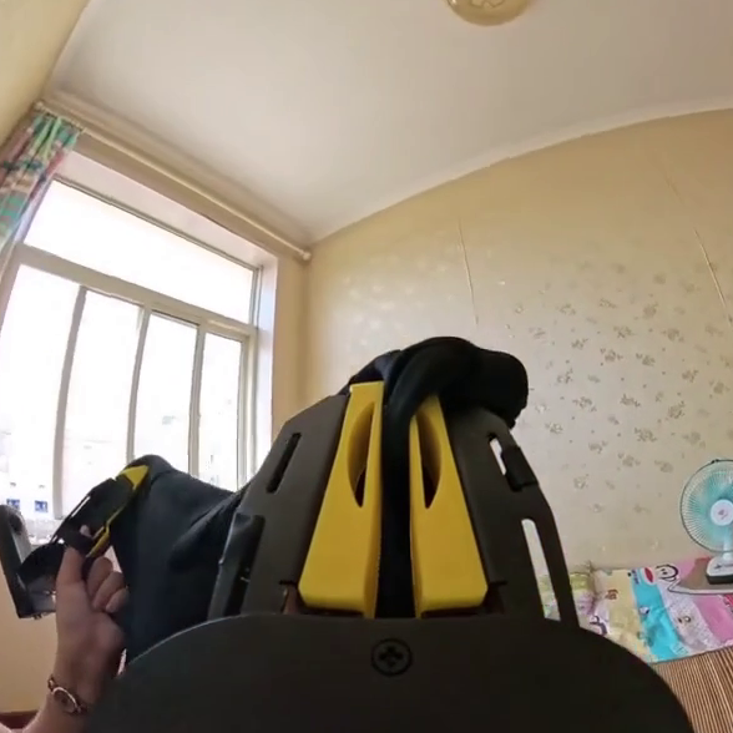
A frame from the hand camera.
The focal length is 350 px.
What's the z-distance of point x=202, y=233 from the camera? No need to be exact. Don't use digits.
eight feet

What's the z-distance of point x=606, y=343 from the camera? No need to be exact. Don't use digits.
five feet

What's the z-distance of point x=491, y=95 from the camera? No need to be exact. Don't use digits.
five feet

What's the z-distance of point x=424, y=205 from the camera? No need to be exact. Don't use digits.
eight feet

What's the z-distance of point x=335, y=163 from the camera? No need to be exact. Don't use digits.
seven feet

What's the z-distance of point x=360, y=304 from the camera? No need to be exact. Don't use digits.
eight feet

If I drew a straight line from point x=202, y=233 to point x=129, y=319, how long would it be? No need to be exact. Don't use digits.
three feet

